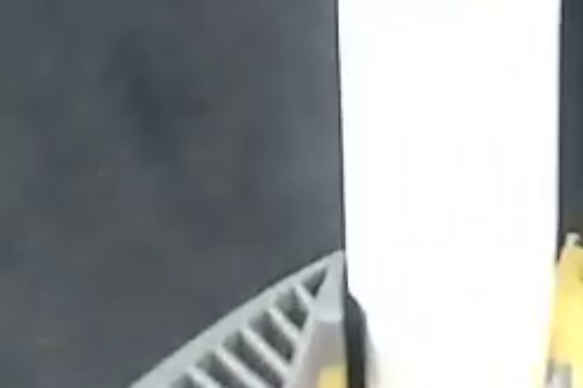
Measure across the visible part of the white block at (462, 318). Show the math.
Real span ≈ 2.0 cm
Edge pixels: (363, 318), (551, 318)
Apparent span = 551 − 363 = 188 px
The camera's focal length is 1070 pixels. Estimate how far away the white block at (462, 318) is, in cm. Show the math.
Distance = focal length × real span ÷ apparent span = 1070 × 2.0 ÷ 188 = 11.4 cm
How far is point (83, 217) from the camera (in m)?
0.160
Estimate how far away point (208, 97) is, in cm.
15.1
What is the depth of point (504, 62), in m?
0.109
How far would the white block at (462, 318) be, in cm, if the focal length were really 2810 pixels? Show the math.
Distance = focal length × real span ÷ apparent span = 2810 × 2.0 ÷ 188 = 29.9 cm
